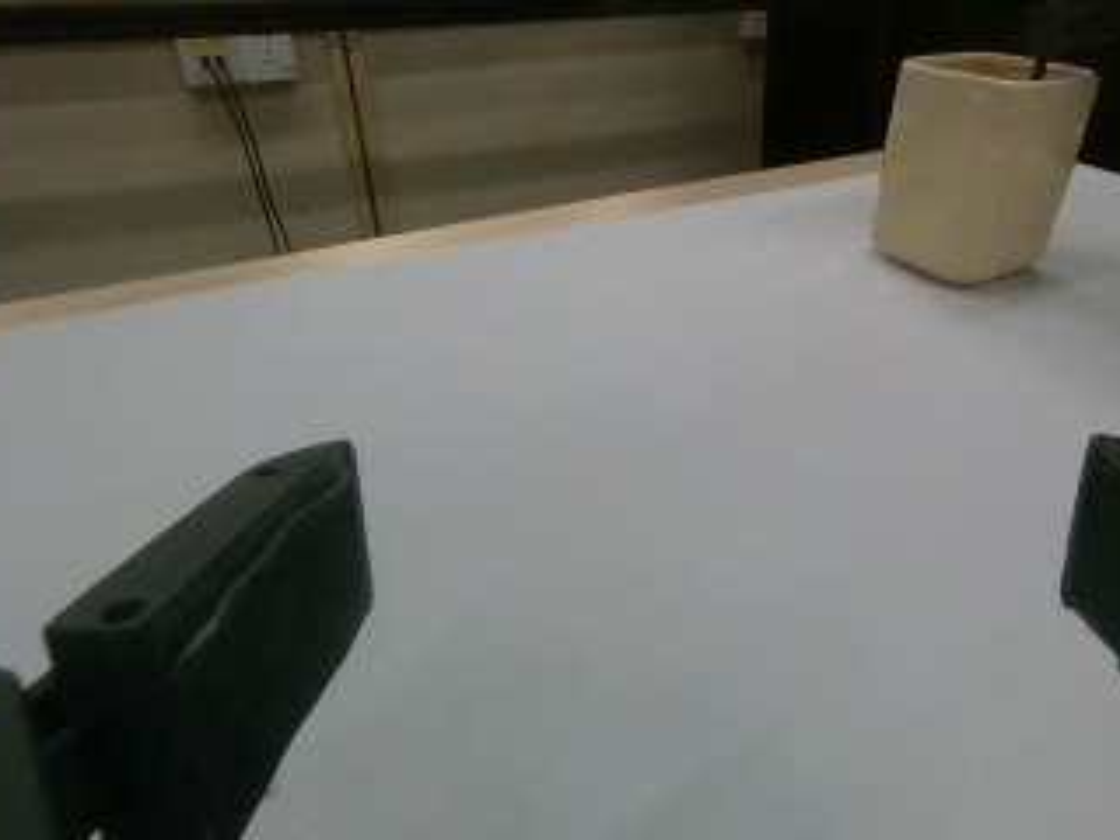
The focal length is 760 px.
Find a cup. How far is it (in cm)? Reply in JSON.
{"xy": [988, 124], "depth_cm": 37.4}
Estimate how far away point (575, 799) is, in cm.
17.9
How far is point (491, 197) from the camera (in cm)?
163.3
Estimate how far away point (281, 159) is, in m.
1.361
